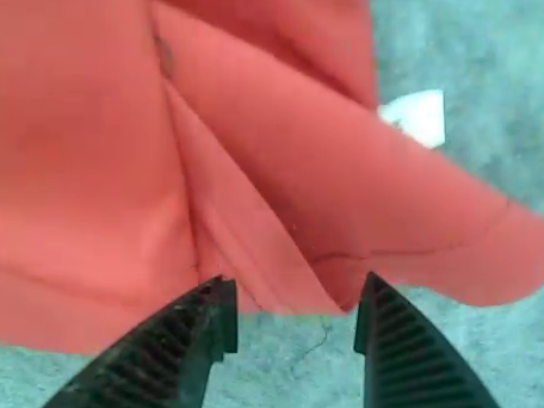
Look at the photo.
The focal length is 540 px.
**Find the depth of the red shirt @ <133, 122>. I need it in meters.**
0.140

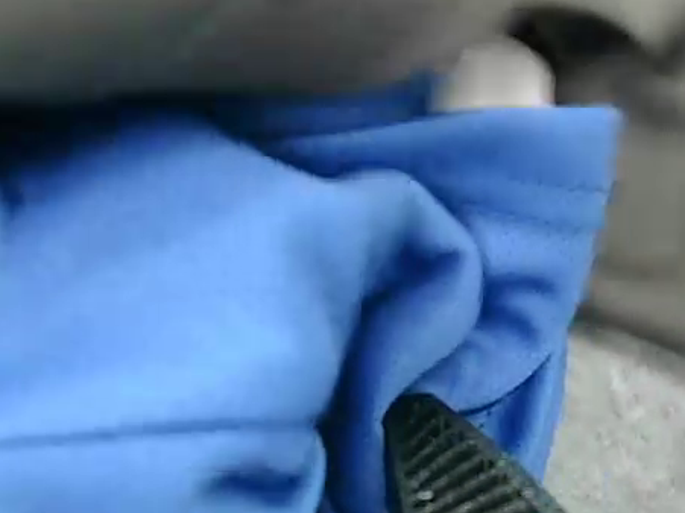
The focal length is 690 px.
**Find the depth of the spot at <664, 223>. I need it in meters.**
0.143

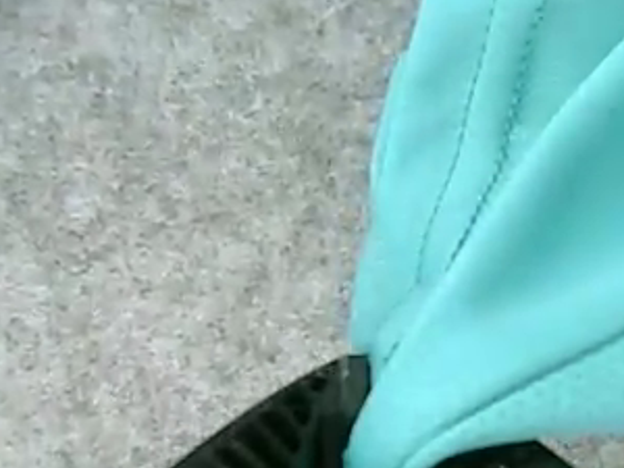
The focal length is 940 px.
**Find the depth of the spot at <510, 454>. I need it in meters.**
0.110

